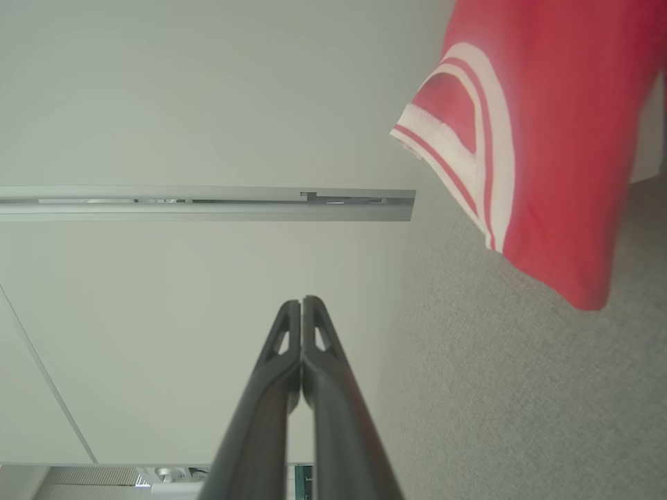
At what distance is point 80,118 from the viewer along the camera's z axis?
2.050ft

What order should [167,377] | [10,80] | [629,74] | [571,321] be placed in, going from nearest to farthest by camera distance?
[629,74] < [571,321] < [10,80] < [167,377]

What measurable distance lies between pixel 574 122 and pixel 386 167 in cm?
60.0

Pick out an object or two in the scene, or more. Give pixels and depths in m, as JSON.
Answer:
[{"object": "garment", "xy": [556, 139], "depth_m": 0.142}]

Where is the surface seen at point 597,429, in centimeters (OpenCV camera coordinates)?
(12.3, 8.4, 16.2)

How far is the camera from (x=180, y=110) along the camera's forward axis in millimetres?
644

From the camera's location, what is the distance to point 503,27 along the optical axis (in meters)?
0.171

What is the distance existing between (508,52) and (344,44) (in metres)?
0.529

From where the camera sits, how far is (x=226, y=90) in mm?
638

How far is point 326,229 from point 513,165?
0.613 m

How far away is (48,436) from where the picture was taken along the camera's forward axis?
0.910 meters

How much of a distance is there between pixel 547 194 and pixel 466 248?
139 millimetres

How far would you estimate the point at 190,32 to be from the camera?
1.951 ft

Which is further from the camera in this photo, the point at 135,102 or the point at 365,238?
the point at 365,238

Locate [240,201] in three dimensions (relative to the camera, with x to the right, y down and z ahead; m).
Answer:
(-0.200, -0.104, 0.727)

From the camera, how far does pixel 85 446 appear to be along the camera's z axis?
969mm

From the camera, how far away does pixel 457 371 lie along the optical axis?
0.915 feet

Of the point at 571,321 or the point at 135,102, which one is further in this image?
the point at 135,102
